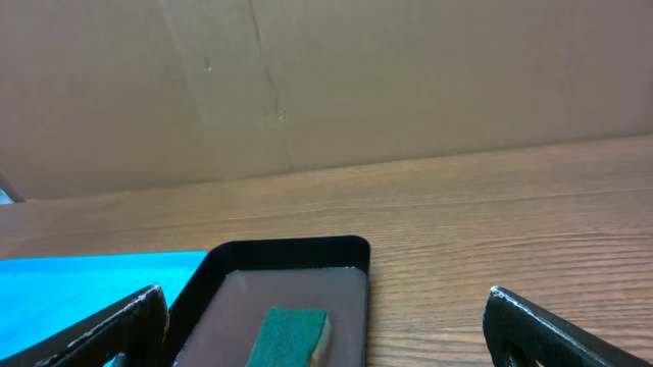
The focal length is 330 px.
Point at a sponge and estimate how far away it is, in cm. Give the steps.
Location: (291, 345)
Endpoints: (257, 337), (329, 337)
Apparent size = 329 − 257 = 72 px
True size ≈ 5.9 cm
Depth = focal length × true size / apparent size = 330 × 5.9 / 72 = 27.0 cm
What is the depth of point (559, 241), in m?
0.354
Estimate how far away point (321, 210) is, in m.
0.505
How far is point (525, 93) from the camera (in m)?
0.534
